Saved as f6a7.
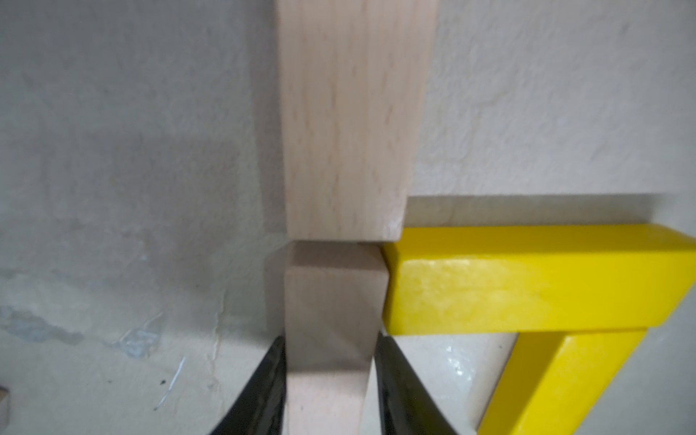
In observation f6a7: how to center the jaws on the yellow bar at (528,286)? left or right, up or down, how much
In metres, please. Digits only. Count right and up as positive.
0.054, 0.038
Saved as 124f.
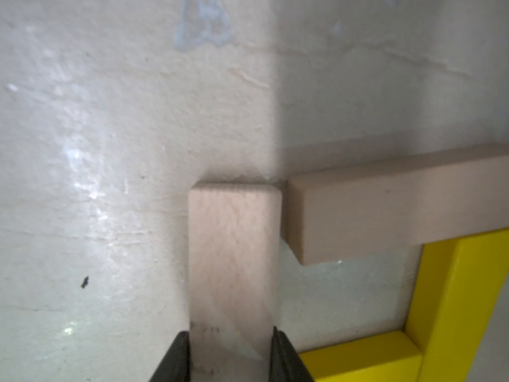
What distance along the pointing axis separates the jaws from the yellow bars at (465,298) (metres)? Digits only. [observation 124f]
0.018
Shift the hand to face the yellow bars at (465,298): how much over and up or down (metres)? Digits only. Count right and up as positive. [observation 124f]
0.103, 0.009
